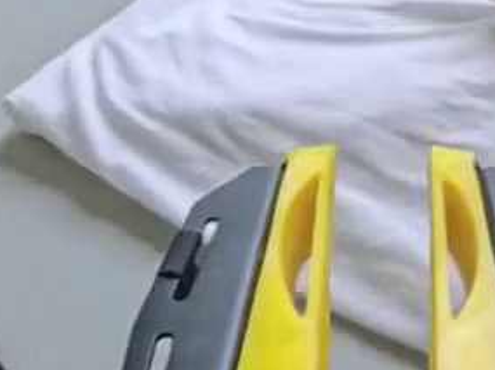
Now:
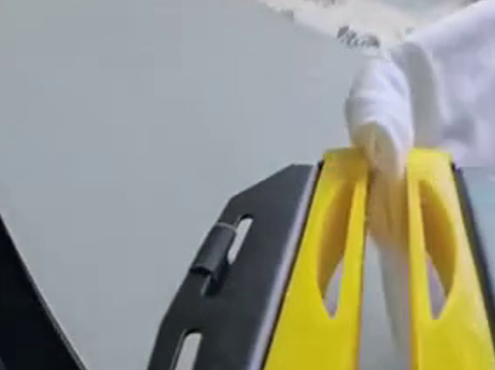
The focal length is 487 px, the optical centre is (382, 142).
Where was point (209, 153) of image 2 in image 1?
[50, 34]
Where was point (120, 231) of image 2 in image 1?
out of view
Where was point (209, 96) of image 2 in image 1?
out of view
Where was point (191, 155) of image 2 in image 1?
[35, 39]
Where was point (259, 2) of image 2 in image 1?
out of view
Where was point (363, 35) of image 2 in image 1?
out of view
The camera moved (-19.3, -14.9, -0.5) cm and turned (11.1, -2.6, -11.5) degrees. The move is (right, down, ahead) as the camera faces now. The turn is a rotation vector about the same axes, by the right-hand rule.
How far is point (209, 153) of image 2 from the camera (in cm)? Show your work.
Match in image 1: (50, 34)
Lens distortion: too large to triangulate
Depth ≈ 68.9 cm
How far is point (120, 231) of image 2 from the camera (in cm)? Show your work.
Match in image 1: out of view, so can't triangulate
Depth ≈ 54.3 cm
